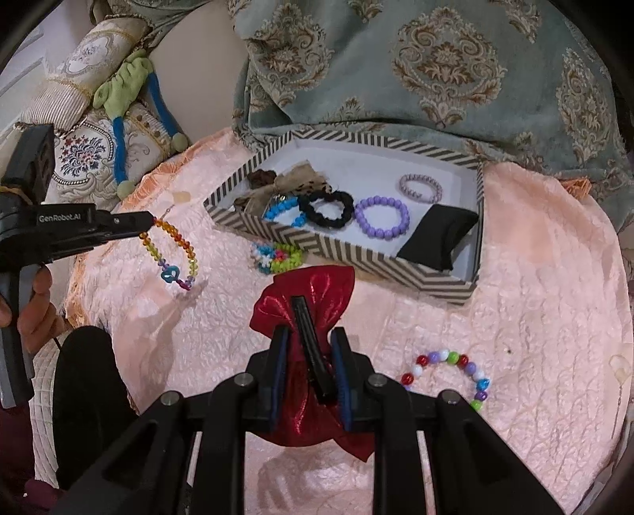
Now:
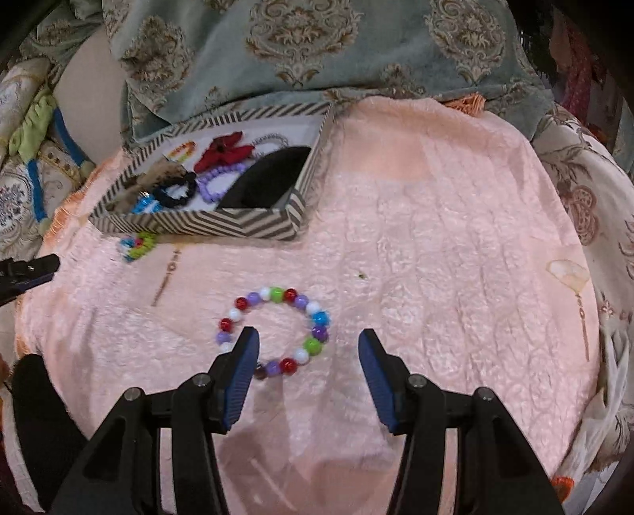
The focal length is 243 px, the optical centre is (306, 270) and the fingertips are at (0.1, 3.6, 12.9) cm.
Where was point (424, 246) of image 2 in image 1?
[548, 333]
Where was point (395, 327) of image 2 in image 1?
[525, 397]
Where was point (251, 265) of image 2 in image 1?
[426, 322]
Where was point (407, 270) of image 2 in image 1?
[537, 353]
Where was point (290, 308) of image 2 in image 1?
[459, 371]
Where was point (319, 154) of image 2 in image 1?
[483, 222]
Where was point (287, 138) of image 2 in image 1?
[440, 186]
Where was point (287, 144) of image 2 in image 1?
[442, 193]
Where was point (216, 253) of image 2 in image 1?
[388, 299]
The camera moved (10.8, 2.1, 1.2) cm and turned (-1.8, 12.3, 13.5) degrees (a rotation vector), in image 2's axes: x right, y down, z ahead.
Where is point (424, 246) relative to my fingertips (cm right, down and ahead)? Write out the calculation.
In image 1: (548, 333)
Lens distortion: too large to triangulate
Depth by eye ≈ 16.7 cm
Right of the camera ≈ 8.9 cm
Down from the camera ≈ -1.8 cm
Offset = (right, down, depth) − fingertips = (8.9, -1.8, 16.7) − (0.1, 3.6, 12.9) = (8.8, -5.4, 3.8) cm
Between the fingers? no
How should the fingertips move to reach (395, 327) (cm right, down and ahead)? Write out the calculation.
In image 1: (525, 397)
Lens distortion: too large to triangulate
Depth by eye ≈ 13.8 cm
Right of the camera ≈ 5.4 cm
Down from the camera ≈ 3.5 cm
Offset = (right, down, depth) − fingertips = (5.4, 3.5, 13.8) − (0.1, 3.6, 12.9) = (5.3, -0.1, 0.9) cm
Between the fingers? no
